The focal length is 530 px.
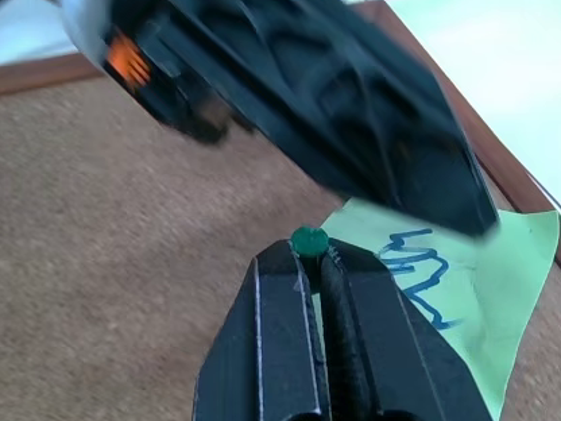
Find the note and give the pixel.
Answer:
[486, 278]

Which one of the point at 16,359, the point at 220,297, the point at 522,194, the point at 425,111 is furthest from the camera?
the point at 522,194

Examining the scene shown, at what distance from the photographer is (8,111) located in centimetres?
23.5

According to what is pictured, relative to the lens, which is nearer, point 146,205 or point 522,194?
point 146,205

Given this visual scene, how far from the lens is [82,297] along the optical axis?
19.1 centimetres

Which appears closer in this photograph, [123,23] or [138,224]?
[123,23]

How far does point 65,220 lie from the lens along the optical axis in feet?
0.682

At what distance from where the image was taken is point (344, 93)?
4.51 inches

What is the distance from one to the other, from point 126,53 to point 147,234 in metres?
0.098

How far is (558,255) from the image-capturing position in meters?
0.242

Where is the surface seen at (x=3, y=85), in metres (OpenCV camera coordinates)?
(-0.127, -0.057, 0.238)

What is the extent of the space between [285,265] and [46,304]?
0.448 ft

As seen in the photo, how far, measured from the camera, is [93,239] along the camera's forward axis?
0.674 feet

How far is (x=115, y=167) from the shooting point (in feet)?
0.746

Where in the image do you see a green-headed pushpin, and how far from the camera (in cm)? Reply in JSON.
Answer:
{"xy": [309, 240], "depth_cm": 9.4}

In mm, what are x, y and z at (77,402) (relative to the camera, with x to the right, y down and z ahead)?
(-68, 64, 169)

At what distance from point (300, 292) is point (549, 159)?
0.255 metres

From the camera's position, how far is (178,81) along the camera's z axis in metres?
0.122

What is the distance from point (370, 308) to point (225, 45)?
0.231ft
